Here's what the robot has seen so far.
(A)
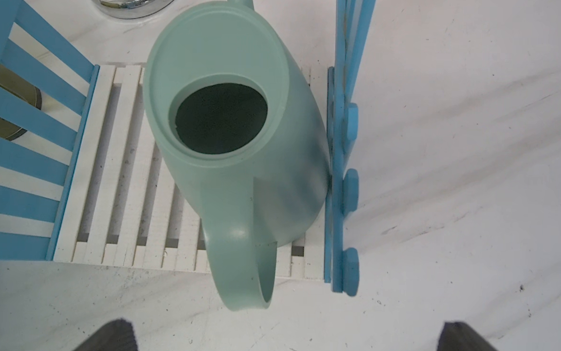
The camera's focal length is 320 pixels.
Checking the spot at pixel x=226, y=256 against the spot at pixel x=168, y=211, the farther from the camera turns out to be the spot at pixel x=168, y=211.
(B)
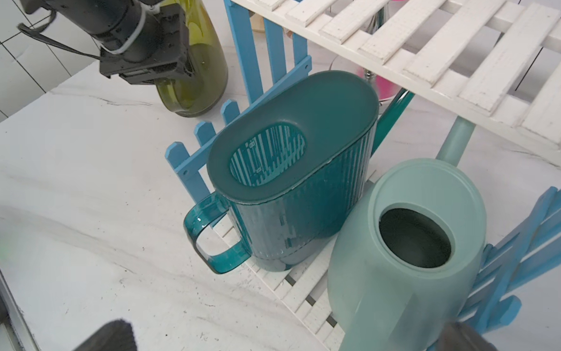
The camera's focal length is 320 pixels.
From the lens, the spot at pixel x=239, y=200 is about 25 cm away.
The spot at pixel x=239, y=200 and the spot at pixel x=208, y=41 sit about 36 cm from each other.
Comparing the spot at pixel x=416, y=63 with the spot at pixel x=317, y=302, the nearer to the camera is the spot at pixel x=416, y=63.
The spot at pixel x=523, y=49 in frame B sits 18 cm from the camera.
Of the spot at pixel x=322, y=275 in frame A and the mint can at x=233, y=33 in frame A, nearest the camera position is the mint can at x=233, y=33 in frame A.
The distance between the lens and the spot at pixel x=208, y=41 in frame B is 52 cm.
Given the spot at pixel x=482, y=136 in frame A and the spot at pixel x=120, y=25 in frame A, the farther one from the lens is the spot at pixel x=120, y=25 in frame A.
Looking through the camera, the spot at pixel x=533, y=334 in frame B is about 35 cm away.
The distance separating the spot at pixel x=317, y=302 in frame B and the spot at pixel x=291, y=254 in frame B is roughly 7 cm.
